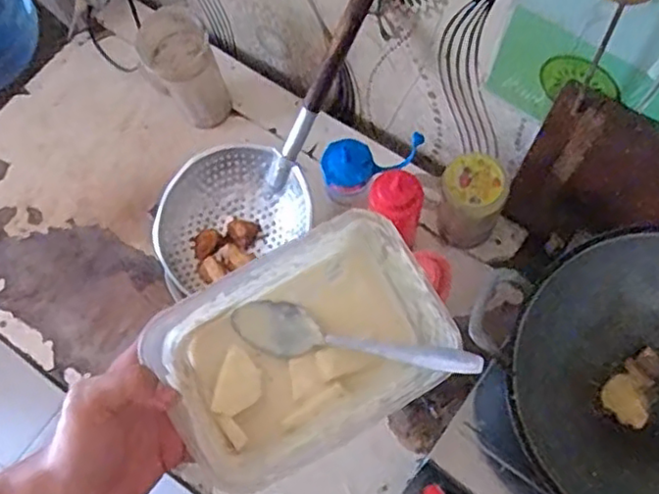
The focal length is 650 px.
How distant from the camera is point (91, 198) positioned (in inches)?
36.86

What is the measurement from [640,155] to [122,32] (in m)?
0.76

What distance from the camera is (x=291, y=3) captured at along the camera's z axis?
0.81 metres

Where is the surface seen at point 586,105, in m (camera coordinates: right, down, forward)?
(0.243, -0.134, 0.616)

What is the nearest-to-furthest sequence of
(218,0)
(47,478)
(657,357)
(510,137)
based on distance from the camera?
(47,478) → (657,357) → (510,137) → (218,0)

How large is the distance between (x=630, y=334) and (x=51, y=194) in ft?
2.52

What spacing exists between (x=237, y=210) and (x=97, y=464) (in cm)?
48.0

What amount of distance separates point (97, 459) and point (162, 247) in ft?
1.54

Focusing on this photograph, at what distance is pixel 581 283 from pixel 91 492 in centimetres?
51.5

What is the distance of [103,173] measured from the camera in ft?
3.10

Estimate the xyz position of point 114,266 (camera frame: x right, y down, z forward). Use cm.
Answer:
(-29.1, 2.6, 88.3)

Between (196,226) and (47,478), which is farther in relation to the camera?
(196,226)

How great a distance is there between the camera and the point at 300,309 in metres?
0.46

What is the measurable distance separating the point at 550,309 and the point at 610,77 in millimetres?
246

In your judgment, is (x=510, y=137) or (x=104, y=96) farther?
(x=104, y=96)

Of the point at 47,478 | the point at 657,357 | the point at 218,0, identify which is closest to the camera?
the point at 47,478

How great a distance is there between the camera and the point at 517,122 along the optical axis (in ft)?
2.38

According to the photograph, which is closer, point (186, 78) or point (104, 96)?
point (186, 78)

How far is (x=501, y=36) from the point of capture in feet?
2.07

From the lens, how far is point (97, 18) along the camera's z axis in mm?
990

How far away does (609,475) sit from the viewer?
0.65m

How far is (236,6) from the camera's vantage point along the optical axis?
88.5cm

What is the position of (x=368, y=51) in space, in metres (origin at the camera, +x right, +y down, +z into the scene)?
(0.047, -0.236, 0.788)
